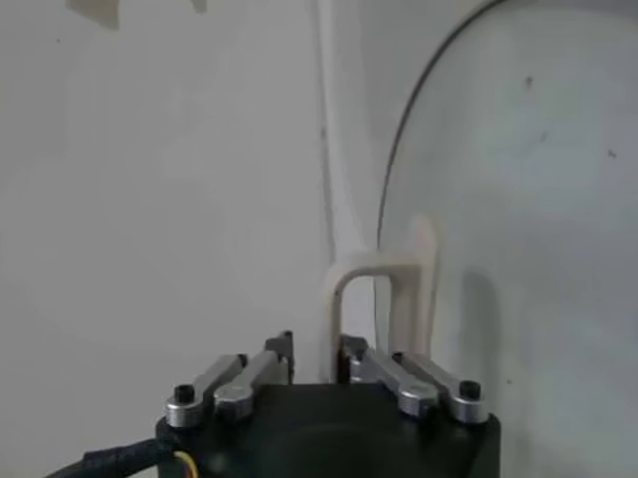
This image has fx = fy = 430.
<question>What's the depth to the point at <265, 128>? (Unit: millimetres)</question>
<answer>~547 millimetres</answer>
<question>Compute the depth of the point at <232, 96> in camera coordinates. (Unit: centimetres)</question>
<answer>~53.4 centimetres</answer>
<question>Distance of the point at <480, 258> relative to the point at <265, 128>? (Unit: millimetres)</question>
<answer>~398 millimetres</answer>
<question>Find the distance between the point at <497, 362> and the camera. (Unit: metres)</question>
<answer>~0.201 metres</answer>
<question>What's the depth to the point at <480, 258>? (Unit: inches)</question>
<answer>~8.2 inches</answer>
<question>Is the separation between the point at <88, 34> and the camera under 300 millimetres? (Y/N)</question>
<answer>N</answer>
